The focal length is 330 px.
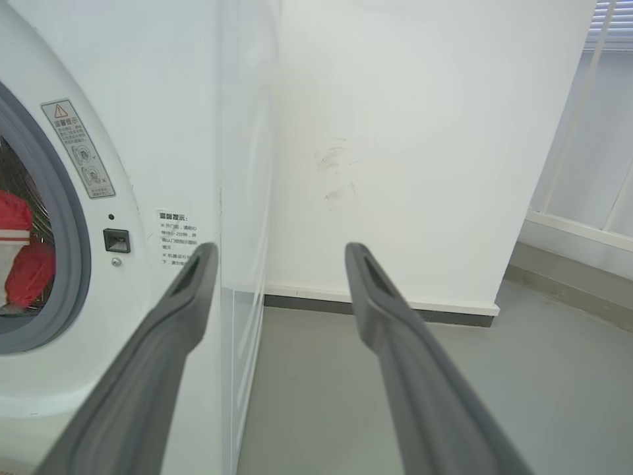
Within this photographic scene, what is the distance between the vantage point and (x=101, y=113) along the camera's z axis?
217 mm

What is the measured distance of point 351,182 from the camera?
0.882 meters

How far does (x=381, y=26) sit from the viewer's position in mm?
748

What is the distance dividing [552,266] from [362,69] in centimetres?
111.4

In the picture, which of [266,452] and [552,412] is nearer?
[266,452]

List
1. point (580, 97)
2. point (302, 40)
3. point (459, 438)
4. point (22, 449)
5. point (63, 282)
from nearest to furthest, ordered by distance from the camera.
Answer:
1. point (459, 438)
2. point (63, 282)
3. point (22, 449)
4. point (302, 40)
5. point (580, 97)

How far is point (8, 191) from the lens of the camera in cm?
29.0

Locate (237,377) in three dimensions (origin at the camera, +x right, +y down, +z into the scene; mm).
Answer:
(-110, 194, 441)

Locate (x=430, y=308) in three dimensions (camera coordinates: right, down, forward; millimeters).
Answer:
(332, 209, 1003)

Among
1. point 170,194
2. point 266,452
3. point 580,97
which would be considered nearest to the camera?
point 170,194

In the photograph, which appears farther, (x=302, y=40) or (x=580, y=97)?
(x=580, y=97)

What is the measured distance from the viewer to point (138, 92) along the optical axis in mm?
213

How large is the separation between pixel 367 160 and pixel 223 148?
665 mm

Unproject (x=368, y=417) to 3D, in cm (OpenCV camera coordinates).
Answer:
(10.9, 38.1, 70.1)

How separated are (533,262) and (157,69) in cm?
153.7

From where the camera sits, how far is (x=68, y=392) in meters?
0.352

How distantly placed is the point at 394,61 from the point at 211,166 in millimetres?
698

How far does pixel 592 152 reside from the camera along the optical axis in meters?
1.320

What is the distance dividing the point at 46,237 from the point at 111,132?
0.180 metres

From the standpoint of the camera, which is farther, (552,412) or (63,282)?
(552,412)

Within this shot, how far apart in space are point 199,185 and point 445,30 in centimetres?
76.9

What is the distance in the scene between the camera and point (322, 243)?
94.5 cm

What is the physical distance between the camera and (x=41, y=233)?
1.014ft
